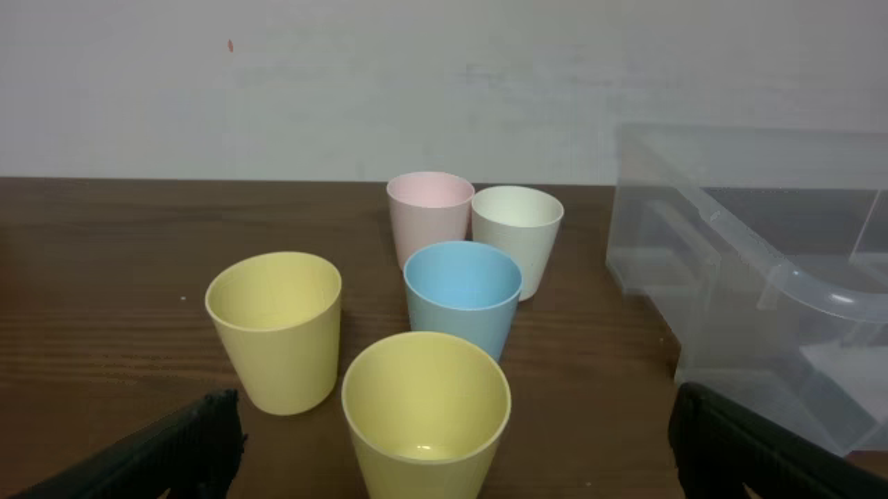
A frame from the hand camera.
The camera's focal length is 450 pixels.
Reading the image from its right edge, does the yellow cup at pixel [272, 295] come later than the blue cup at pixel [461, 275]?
Yes.
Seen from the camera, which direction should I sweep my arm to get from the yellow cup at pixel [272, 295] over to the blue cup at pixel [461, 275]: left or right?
Right.
